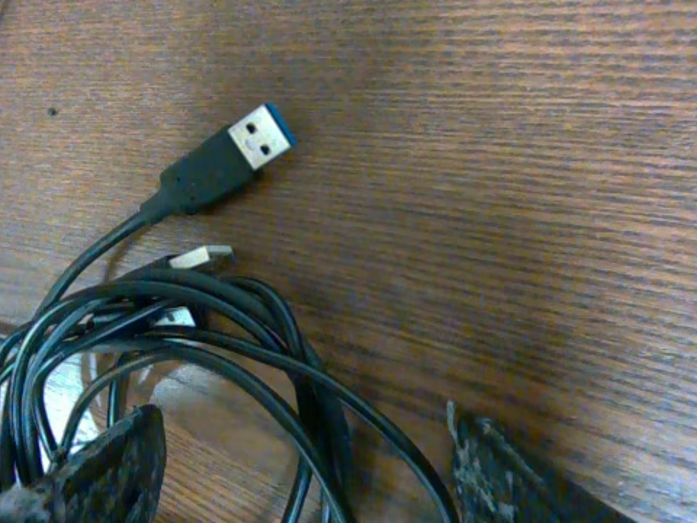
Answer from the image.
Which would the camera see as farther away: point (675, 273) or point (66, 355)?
point (66, 355)
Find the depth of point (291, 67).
approx. 12.2cm
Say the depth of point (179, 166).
approx. 12.3cm
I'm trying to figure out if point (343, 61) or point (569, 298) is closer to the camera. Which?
point (569, 298)
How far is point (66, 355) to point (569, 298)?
approx. 12.4cm
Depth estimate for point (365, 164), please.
approx. 11.3cm
